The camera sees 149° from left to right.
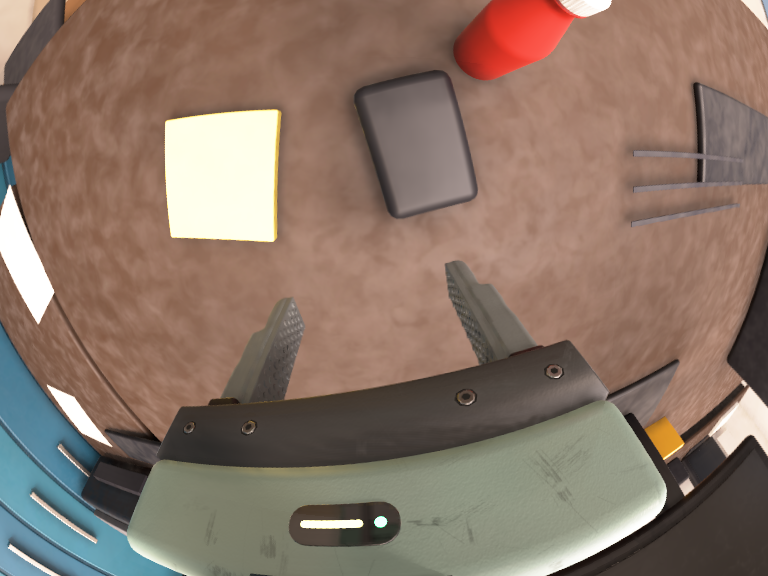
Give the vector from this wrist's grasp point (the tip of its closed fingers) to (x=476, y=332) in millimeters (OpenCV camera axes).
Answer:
(40, 12, -50)

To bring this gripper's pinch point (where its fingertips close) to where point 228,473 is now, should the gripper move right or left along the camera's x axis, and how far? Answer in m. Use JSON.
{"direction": "left", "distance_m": 0.026}

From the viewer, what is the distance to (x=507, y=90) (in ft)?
0.741

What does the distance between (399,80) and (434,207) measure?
0.392 feet

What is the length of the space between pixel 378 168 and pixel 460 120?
0.086 metres

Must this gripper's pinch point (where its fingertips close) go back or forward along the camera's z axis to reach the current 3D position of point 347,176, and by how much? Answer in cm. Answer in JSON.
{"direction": "forward", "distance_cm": 11.2}

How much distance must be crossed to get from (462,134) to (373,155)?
81 mm

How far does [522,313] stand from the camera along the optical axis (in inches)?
13.63

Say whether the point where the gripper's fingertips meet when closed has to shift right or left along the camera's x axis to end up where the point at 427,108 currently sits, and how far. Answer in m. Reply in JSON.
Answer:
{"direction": "right", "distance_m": 0.043}

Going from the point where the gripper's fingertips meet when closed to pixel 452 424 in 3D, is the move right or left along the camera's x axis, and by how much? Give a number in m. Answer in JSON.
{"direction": "right", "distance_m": 0.020}

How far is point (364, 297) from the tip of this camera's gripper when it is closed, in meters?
0.174

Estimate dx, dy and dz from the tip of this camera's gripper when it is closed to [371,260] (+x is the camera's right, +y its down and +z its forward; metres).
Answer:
(-0.006, -0.033, 0.153)

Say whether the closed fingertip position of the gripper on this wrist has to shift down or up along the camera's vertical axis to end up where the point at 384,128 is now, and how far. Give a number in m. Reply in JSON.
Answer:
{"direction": "up", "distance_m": 0.138}

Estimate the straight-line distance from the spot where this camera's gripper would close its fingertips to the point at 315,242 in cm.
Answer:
16.3

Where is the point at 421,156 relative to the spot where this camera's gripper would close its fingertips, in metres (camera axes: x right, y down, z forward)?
(0.039, -0.118, 0.083)

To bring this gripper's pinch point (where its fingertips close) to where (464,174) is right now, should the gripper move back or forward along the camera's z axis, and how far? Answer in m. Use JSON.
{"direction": "forward", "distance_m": 0.091}

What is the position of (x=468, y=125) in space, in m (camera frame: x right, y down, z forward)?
(0.081, -0.155, 0.244)

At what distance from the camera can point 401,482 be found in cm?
4.2

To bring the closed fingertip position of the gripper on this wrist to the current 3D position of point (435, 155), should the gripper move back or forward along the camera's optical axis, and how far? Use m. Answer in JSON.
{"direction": "forward", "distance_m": 0.083}

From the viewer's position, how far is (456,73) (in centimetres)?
21.9
